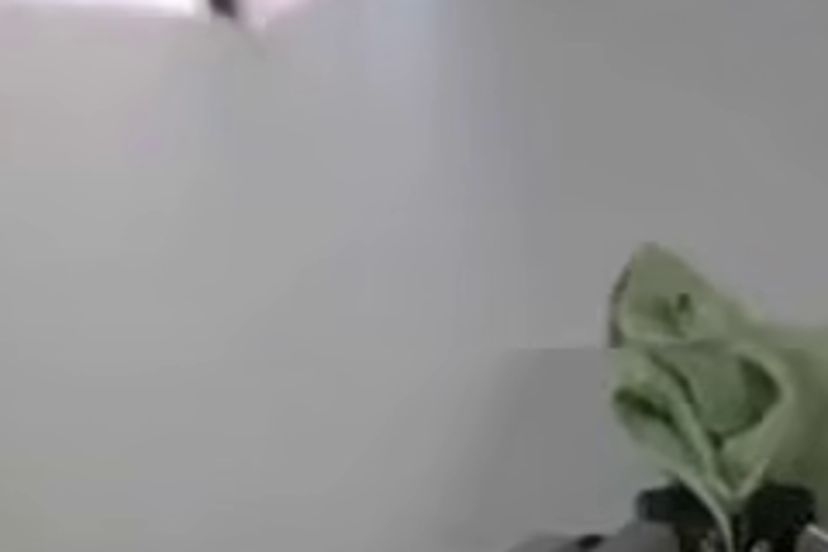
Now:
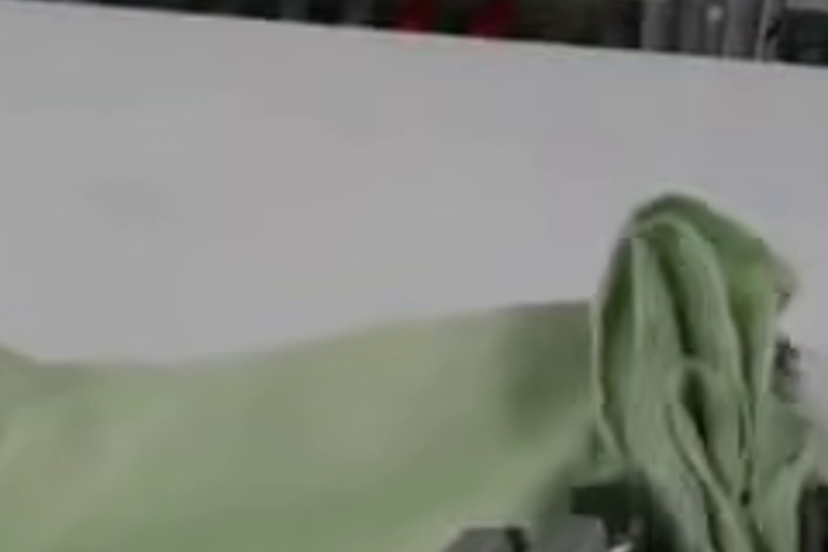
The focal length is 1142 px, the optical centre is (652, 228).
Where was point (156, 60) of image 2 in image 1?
out of view
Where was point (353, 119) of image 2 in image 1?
out of view
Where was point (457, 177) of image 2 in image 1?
out of view
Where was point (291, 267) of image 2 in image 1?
out of view
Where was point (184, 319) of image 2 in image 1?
out of view
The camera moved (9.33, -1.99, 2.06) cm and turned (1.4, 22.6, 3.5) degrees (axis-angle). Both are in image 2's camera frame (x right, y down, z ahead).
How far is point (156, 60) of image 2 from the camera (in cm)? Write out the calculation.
Same point in image 1: out of view, so can't triangulate
Estimated depth ≈ 55.2 cm
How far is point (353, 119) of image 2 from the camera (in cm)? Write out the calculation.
Same point in image 1: out of view, so can't triangulate
Estimated depth ≈ 52.1 cm
